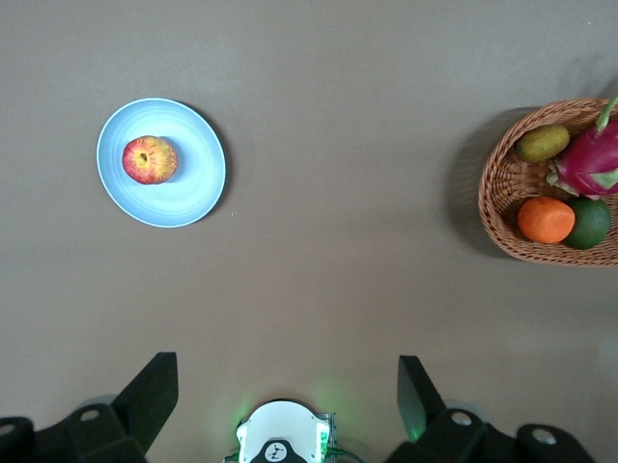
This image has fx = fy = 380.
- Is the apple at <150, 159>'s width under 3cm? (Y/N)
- N
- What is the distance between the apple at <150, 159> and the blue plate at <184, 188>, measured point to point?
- 8.1cm
